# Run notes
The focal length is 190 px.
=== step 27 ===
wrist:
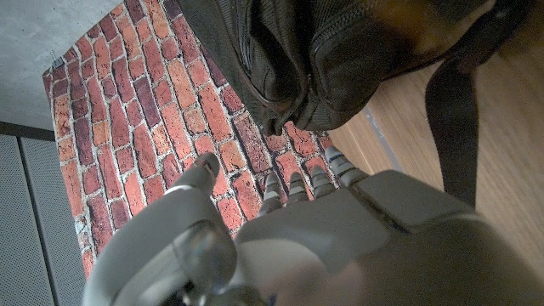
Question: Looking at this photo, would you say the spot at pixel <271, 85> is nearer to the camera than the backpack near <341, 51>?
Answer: no

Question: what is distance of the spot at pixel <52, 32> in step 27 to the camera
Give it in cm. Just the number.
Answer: 80.7

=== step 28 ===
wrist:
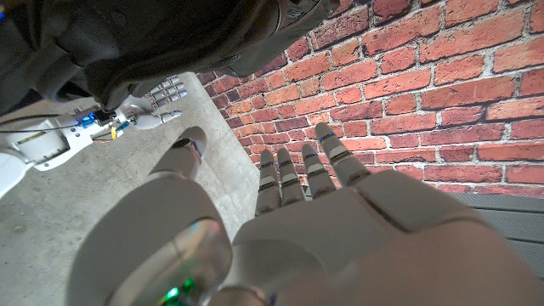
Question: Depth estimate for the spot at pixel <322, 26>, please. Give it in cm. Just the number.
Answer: 62.5

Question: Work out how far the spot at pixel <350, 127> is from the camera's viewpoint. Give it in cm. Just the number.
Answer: 77.9

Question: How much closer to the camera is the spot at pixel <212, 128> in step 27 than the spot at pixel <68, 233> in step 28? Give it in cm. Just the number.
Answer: 10.2

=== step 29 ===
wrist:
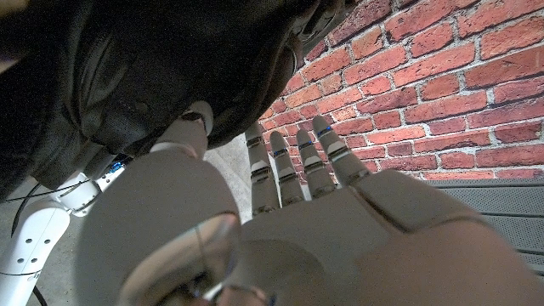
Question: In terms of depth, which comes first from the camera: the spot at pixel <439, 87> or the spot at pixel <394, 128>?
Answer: spot at pixel <439, 87>

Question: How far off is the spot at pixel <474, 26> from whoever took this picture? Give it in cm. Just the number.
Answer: 45.3

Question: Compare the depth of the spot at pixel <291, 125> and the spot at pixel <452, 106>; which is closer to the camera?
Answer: spot at pixel <452, 106>

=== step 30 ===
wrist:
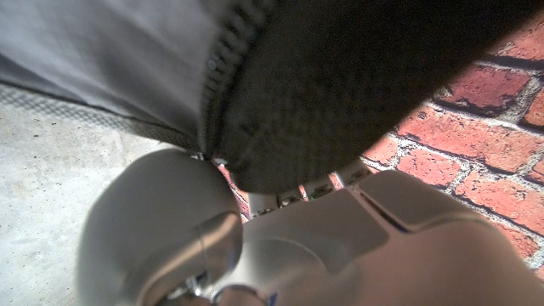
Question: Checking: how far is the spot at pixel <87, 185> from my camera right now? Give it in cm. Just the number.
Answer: 79.1

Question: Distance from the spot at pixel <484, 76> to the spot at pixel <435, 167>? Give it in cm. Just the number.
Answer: 14.7

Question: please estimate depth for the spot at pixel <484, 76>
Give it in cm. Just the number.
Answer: 28.6

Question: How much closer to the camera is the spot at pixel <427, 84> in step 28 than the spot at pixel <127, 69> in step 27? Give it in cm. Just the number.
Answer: 13.7

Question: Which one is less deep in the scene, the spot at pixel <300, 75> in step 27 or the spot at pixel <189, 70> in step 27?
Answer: spot at pixel <300, 75> in step 27

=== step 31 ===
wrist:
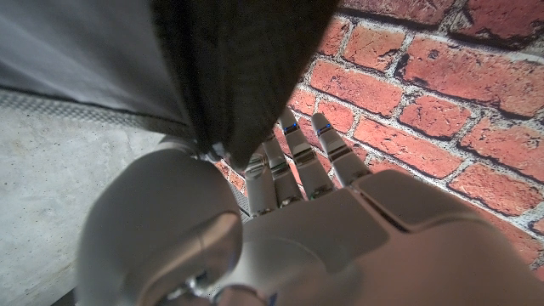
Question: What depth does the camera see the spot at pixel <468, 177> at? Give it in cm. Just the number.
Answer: 33.1

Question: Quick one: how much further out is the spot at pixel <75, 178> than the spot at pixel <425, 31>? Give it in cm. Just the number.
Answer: 51.8

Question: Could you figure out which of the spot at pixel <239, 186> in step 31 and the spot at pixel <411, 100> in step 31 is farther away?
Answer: spot at pixel <239, 186> in step 31

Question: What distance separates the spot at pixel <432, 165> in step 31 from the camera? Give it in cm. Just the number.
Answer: 35.8

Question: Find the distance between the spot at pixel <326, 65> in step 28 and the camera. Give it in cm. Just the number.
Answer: 68.1

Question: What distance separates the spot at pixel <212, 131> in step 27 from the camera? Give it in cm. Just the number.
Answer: 59.6

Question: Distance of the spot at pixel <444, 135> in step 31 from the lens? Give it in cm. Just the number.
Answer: 32.9

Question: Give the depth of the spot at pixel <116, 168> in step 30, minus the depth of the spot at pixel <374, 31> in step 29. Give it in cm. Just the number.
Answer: 30.6

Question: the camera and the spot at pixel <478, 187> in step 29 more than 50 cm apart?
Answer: yes

